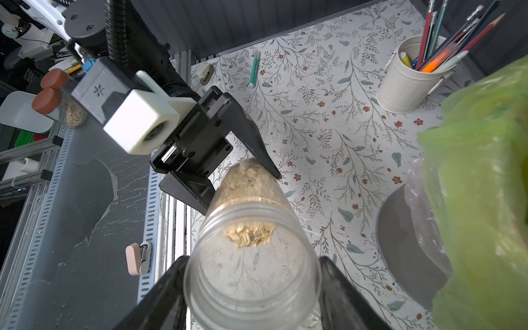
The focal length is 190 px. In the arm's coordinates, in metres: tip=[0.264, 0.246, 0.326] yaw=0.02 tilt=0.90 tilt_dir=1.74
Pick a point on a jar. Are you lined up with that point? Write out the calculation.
Jar: at (252, 278)
Where the gripper would land if it went straight down: (256, 267)
Offset right in the image: about -0.003 m
Offset up in the image: about -0.005 m
Image right, in the arm's axes = (cos(yaw), sin(yaw)) = (cos(0.02), sin(0.02)) = (1.000, 0.020)
Image up, in the arm's axes = (-sin(yaw), cos(yaw)) = (-0.020, 1.000)
Move = offset right * image right + offset up * image up = -0.003 * (1.000, 0.020) + (-0.005) * (-0.020, 1.000) = (-0.003, -0.005) m
Goal = tip + move = (0.264, 0.246) + (-0.003, -0.005) = (0.261, 0.241) m
Distance to move = sqrt((-0.003)^2 + (-0.005)^2) = 0.006 m
Lined up (within 0.02 m)? 0.006 < 0.02, so yes
